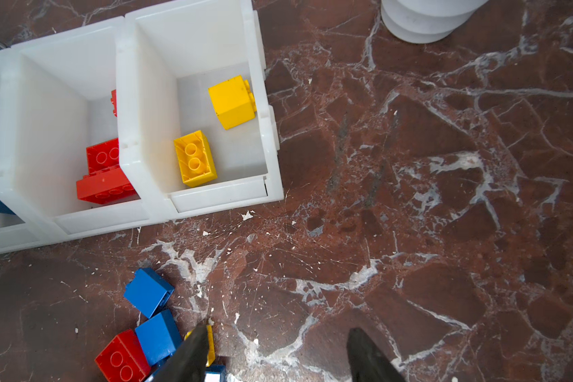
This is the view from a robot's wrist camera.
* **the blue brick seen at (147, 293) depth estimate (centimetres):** 23.9
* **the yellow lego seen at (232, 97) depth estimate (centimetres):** 24.3
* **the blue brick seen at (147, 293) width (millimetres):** 41
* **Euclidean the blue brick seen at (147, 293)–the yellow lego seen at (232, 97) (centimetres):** 21.0
